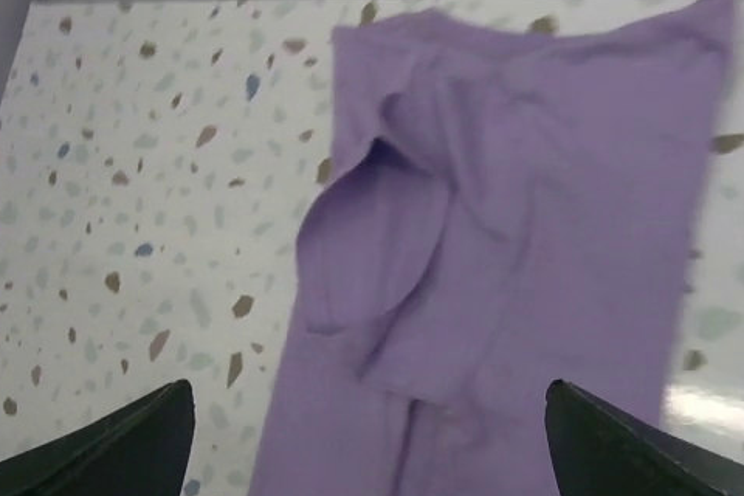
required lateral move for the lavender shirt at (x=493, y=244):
right
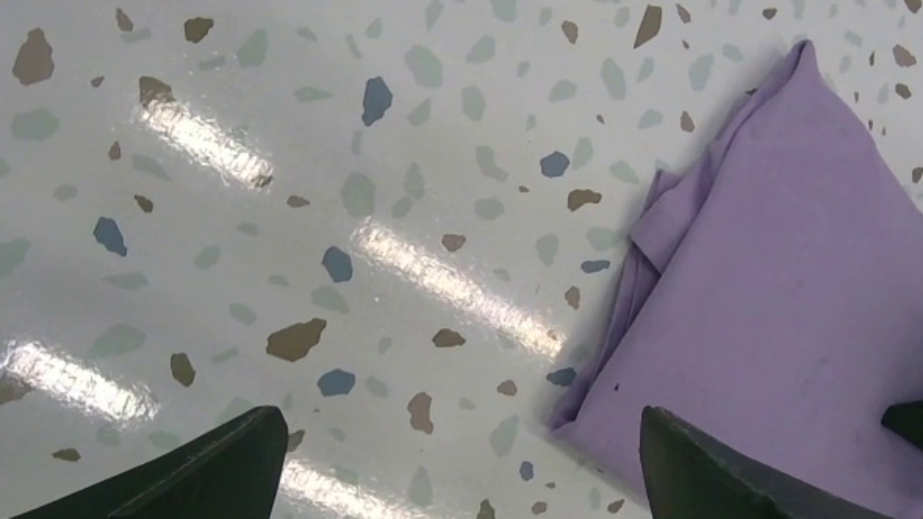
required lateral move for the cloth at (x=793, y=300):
right
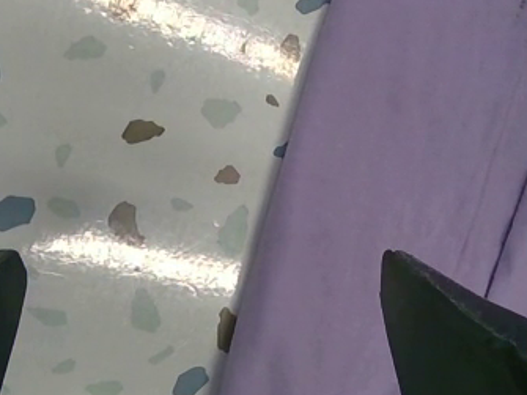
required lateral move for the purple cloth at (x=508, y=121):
right
